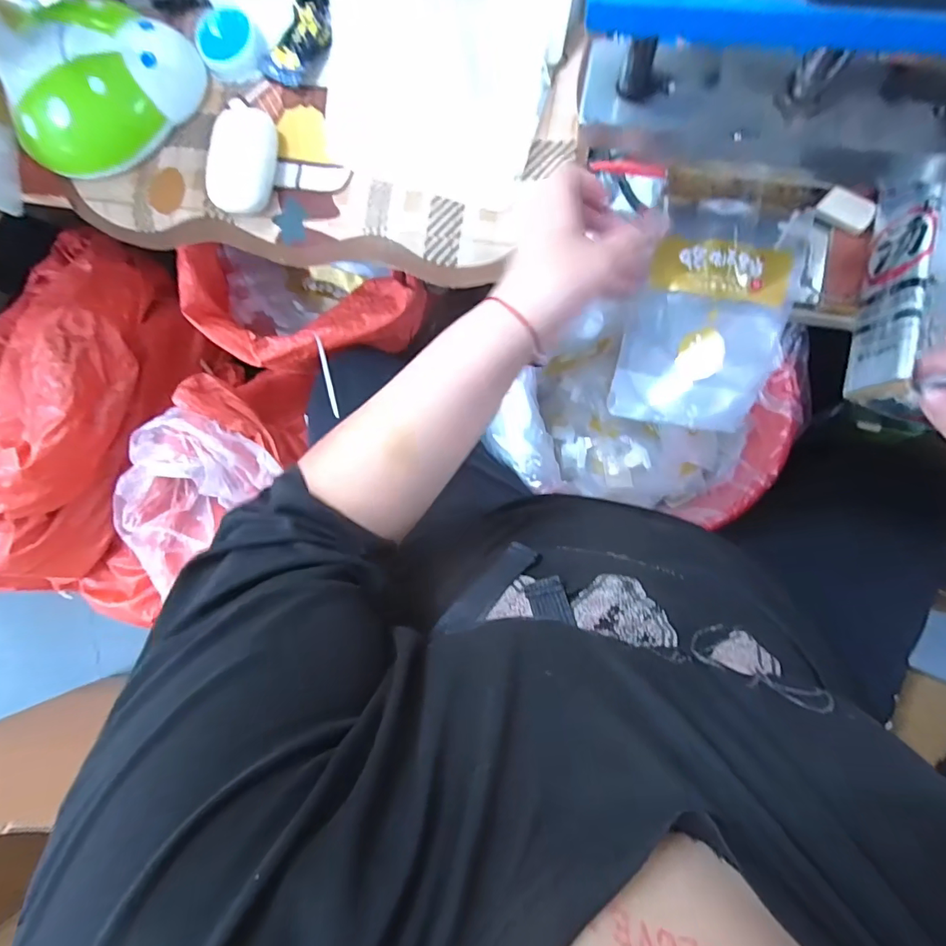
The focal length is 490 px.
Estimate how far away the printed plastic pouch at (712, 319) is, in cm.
37.4
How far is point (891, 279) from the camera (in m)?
0.357
